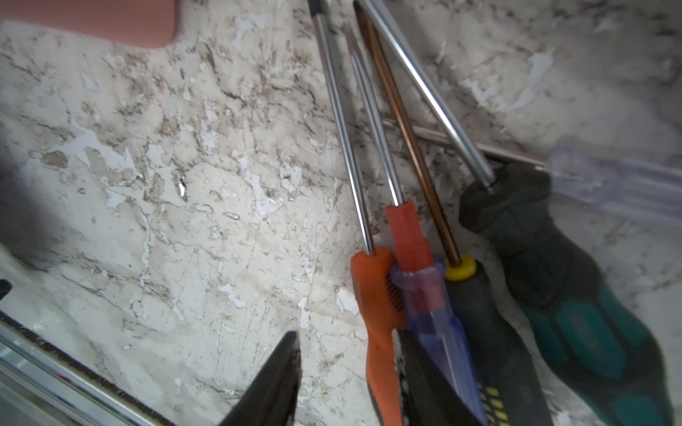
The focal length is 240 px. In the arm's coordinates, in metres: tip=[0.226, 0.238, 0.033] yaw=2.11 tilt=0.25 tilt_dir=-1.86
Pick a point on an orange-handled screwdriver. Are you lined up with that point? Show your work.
Orange-handled screwdriver: at (372, 294)
Spot straight below the gripper: (352, 303)
Error right in the picture: about 0.010 m
Error up in the picture: about 0.019 m
Picture right, in the arm's axes = (cos(yaw), sin(yaw)) = (cos(2.11), sin(2.11)) = (-0.513, 0.858)
Picture up, in the arm's axes = (-sin(yaw), cos(yaw)) = (-0.858, -0.513)
Move = error right * picture right + error up * picture up = 0.010 * (-0.513, 0.858) + 0.019 * (-0.858, -0.513) = (-0.021, -0.001) m
Goal = tip + move = (0.226, 0.238) + (-0.021, -0.001) = (0.205, 0.237) m
Length of the move = sqrt((-0.021)^2 + (-0.001)^2) = 0.021 m
Lined up (within 0.02 m)? 0.021 >= 0.02, so no
